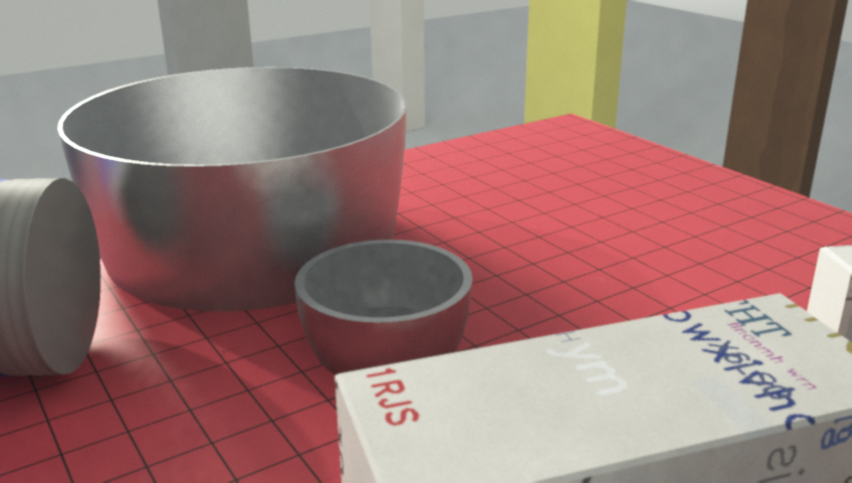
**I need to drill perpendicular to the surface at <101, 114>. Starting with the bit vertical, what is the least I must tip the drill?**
87 deg

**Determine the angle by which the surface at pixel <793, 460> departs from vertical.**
0 deg

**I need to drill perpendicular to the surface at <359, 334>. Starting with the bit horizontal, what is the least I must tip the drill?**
3 deg

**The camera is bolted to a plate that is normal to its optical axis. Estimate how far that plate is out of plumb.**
25 deg

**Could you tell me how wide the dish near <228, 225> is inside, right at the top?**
0.12 metres

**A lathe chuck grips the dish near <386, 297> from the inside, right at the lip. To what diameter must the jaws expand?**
0.05 metres

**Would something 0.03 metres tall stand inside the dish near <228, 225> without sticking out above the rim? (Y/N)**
Y

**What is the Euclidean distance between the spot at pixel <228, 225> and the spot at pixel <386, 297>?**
0.06 metres

